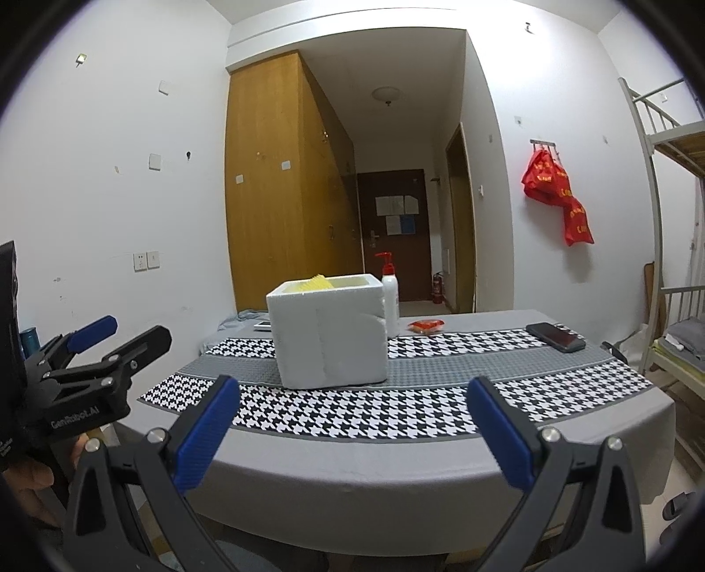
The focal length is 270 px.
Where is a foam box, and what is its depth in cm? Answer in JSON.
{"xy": [329, 336], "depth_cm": 40.9}
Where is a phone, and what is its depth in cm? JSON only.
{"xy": [566, 342], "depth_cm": 43.2}
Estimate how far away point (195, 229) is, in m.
1.40
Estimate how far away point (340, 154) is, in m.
2.79
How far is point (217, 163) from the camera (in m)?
1.54
